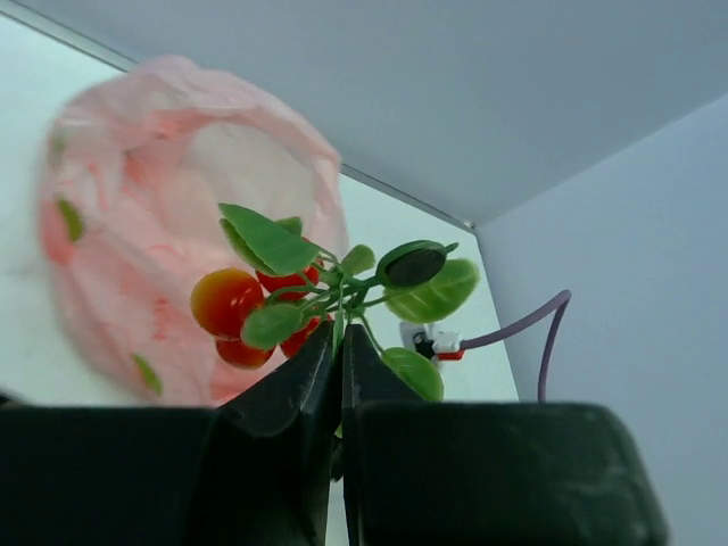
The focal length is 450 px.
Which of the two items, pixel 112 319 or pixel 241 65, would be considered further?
pixel 241 65

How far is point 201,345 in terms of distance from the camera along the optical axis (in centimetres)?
39.4

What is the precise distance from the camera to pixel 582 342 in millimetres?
850

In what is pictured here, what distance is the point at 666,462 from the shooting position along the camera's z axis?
28.34 inches

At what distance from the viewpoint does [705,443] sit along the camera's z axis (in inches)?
27.05

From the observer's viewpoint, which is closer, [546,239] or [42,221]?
[42,221]

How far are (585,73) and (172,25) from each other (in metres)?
0.582

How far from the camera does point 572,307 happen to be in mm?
877

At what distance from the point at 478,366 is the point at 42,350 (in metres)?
0.674

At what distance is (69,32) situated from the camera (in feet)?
1.713

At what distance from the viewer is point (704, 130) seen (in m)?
0.756

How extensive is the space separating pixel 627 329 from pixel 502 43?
0.540 meters

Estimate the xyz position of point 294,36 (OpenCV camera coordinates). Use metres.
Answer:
(-0.082, -0.309, 0.560)

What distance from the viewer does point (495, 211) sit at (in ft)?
3.324

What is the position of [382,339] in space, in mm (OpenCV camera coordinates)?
(35, 88, 660)

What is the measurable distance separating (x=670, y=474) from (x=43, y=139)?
0.988m

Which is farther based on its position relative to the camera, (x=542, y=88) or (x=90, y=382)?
(x=542, y=88)
